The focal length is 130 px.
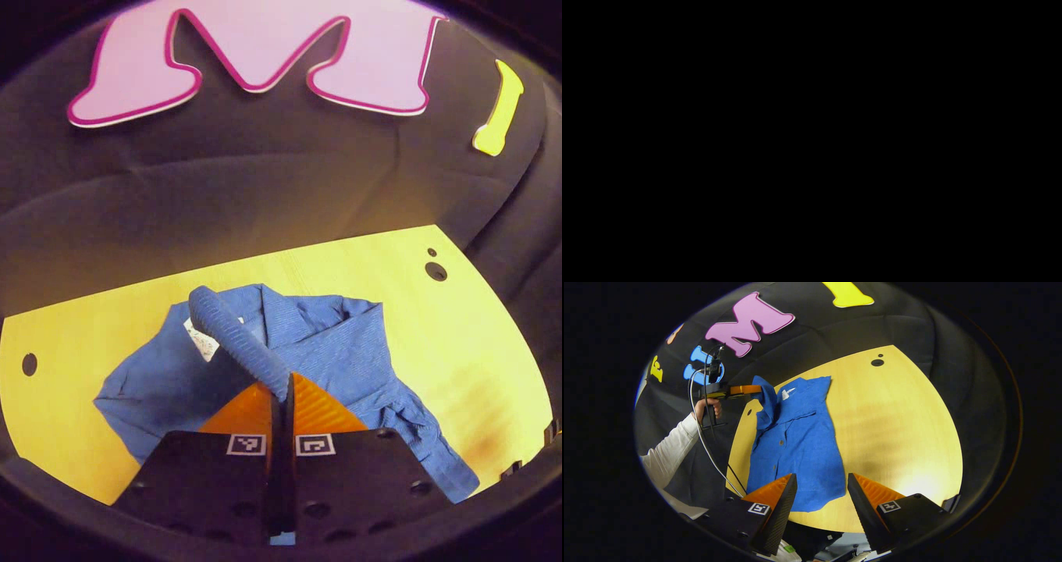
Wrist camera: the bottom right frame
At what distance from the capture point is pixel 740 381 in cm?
63.9

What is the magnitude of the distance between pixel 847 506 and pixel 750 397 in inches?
39.18

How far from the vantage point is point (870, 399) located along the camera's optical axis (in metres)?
0.355

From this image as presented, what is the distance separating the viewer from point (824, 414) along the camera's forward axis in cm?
41.0

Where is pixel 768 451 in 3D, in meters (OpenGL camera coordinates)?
(-0.188, -0.122, -0.482)

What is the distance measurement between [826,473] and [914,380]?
43.6cm

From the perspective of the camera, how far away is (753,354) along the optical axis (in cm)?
45.4

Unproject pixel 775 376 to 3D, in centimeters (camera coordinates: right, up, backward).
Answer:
(-22.3, 31.9, -64.4)

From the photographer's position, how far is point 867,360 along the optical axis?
43.3 centimetres

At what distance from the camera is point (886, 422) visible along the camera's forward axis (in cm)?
29.3

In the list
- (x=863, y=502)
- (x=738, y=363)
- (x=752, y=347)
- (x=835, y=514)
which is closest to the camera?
(x=863, y=502)

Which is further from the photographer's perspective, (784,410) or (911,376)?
(784,410)

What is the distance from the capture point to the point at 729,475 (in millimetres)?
647

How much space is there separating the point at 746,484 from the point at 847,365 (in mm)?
807

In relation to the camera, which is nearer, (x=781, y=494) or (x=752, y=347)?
(x=781, y=494)

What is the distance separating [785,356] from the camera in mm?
500

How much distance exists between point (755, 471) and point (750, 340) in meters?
0.661

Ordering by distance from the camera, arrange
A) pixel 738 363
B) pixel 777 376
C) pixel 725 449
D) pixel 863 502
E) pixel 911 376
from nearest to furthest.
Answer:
1. pixel 863 502
2. pixel 911 376
3. pixel 738 363
4. pixel 777 376
5. pixel 725 449

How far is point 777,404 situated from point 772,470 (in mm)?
375

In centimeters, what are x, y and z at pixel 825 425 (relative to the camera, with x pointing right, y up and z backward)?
(3.4, -0.2, -38.9)

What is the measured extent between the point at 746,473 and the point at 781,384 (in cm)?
61.2

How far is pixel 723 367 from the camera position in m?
0.475
